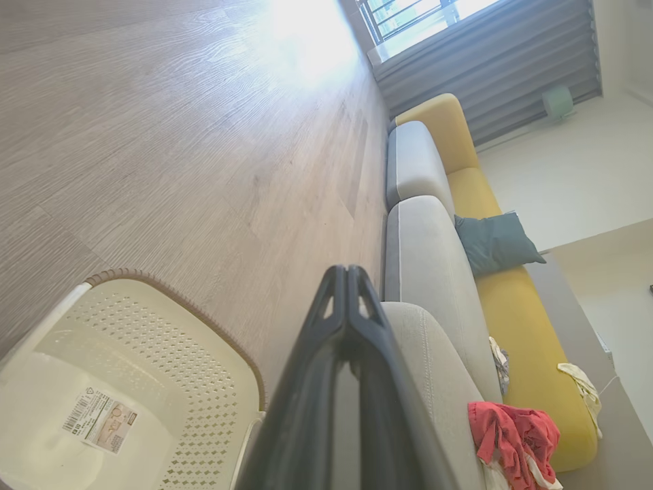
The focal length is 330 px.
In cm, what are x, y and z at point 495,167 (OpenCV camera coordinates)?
(170.0, -77.9, 320.5)

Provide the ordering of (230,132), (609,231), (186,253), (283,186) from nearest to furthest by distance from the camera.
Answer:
(186,253)
(230,132)
(283,186)
(609,231)

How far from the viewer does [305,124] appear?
135.4 centimetres

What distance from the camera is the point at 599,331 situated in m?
1.932

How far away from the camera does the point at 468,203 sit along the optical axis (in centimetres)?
242.0

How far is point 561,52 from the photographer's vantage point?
294.5 centimetres

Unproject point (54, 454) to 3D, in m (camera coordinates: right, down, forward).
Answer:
(-0.305, 0.234, 0.386)

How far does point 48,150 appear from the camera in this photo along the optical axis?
50.4cm

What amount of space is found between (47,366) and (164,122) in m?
0.502

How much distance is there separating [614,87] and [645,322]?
8.053 feet

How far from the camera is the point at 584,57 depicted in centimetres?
291.8

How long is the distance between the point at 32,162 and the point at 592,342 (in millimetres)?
2183

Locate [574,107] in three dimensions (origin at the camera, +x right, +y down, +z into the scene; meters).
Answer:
(2.614, -1.458, 3.220)

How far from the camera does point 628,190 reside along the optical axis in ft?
7.263

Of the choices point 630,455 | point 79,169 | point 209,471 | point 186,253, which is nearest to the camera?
point 209,471

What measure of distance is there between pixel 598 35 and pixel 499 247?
2.573m

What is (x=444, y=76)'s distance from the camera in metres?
3.285

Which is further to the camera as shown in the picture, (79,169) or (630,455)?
(630,455)

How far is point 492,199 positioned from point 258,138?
1.982 m

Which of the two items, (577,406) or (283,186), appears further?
(577,406)

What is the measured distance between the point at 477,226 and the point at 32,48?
2.029 m

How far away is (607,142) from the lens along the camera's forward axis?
2659 millimetres

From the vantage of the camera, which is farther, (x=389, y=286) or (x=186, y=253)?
(x=389, y=286)
